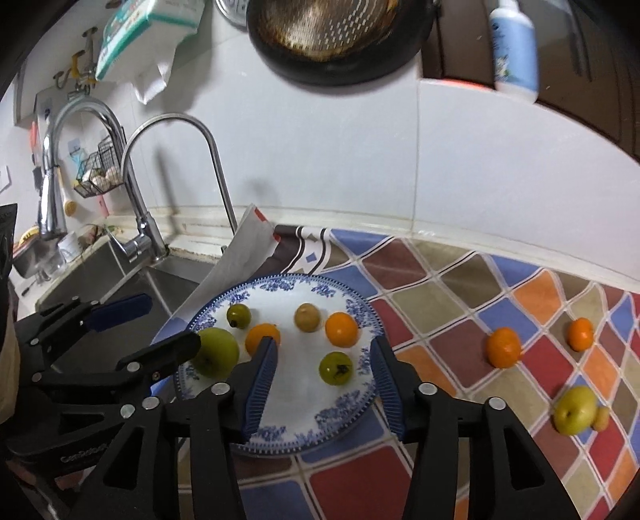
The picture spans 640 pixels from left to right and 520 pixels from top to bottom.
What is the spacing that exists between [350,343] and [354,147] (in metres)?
0.234

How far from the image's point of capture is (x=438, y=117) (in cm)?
21.8

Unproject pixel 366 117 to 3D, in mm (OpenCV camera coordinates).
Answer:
(52, -191, 252)

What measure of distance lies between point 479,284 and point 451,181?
0.450 feet

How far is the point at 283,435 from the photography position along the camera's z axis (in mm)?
163

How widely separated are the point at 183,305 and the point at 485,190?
0.401 m

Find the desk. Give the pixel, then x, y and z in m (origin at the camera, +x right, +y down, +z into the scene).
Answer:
(460,279), at (0.179, 0.006, 0.287)

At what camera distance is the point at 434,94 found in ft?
0.663

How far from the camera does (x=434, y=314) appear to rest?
0.260 m

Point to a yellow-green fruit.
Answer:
(575, 410)

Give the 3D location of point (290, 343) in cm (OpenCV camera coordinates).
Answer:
(-3.4, 7.0, 24.4)

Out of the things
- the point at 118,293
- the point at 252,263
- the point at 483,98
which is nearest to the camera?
the point at 483,98

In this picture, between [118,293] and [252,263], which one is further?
[118,293]

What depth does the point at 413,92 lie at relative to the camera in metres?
0.210

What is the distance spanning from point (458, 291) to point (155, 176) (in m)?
0.655

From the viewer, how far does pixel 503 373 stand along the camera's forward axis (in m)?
0.184

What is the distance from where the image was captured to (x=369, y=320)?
249 mm

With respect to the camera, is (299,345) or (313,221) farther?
(313,221)

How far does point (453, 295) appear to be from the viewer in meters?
0.279
